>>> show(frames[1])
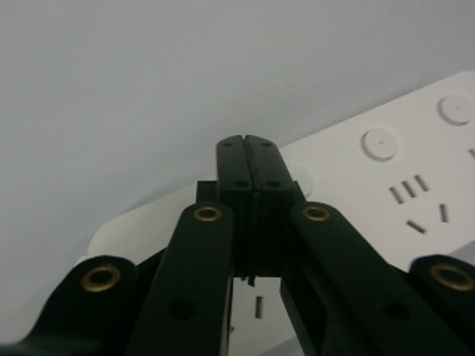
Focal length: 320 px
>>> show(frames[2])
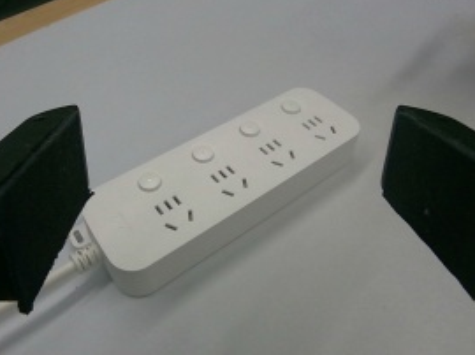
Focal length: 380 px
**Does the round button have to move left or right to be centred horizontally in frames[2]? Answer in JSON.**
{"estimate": "right"}

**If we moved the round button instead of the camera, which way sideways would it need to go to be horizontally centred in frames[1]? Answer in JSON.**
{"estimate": "left"}

